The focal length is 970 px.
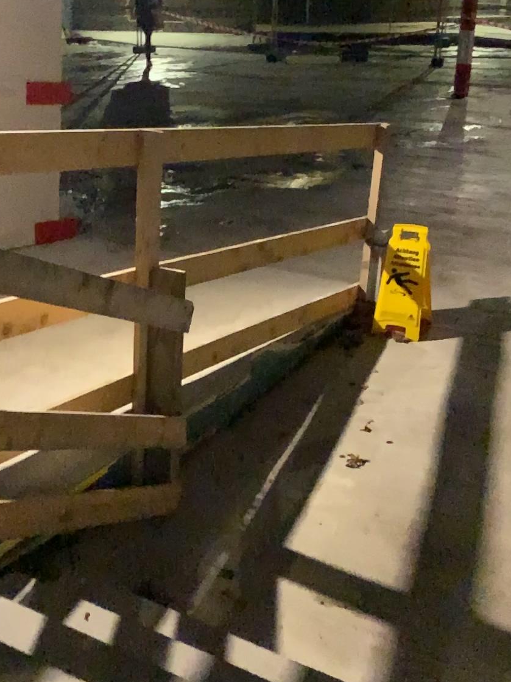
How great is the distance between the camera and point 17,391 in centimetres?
387

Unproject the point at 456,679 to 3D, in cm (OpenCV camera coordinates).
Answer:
(64, 108, 311)

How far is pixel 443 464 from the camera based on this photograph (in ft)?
14.4

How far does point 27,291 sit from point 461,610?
1891 millimetres

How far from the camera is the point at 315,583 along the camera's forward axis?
11.8ft

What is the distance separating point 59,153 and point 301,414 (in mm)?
2101

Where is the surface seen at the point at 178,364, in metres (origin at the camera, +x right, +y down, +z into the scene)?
(-0.34, 0.10, 4.20)

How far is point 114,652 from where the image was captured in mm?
2559

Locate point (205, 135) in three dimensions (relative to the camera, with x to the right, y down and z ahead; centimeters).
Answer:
(-21, -86, 408)

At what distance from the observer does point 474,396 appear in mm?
4953

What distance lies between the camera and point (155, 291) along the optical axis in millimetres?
3634

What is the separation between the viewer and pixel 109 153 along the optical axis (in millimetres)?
3358

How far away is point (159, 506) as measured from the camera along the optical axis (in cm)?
380

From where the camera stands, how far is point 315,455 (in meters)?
4.45
